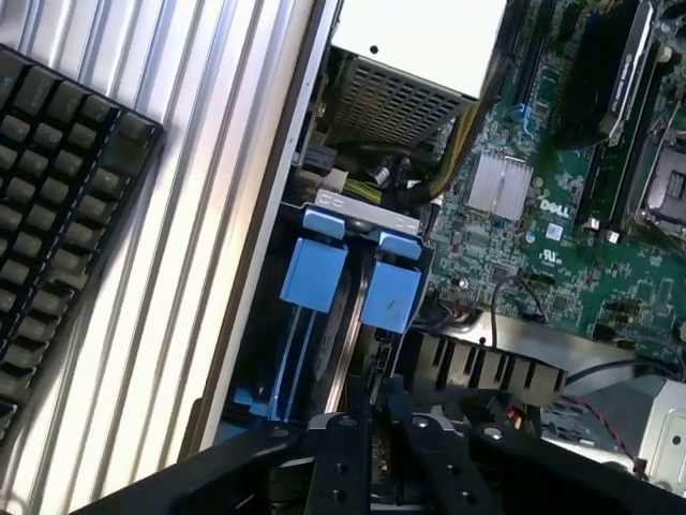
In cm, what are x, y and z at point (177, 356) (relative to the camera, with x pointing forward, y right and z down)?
(32.0, -12.6, 7.2)

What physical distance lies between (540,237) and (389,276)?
0.214 meters

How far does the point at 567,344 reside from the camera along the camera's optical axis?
355mm

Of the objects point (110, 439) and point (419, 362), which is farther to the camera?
point (110, 439)

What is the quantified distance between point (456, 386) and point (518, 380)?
0.040 m

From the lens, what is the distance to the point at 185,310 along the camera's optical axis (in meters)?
0.318

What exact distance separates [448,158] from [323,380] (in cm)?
14.1

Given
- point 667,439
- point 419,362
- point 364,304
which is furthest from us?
point 667,439

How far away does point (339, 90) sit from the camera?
0.635 ft

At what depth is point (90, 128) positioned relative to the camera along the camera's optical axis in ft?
0.893

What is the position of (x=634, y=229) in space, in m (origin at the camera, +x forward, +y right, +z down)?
(0.348, 0.243, -0.028)

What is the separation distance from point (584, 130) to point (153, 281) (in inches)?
12.68

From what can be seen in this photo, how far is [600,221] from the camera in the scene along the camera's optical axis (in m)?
0.319

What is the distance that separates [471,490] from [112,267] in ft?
0.997

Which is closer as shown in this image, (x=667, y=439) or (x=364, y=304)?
(x=364, y=304)

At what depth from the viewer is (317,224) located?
16.5 centimetres

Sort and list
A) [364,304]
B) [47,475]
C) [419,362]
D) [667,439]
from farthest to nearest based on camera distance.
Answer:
[47,475]
[667,439]
[419,362]
[364,304]

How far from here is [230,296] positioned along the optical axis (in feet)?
0.502

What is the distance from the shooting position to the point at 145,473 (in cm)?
32.3

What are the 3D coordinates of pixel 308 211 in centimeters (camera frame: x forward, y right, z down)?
(16.7, -1.4, -2.0)

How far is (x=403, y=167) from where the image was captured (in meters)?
0.313

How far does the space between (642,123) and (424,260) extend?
0.935 feet

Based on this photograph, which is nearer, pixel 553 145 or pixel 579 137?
pixel 579 137
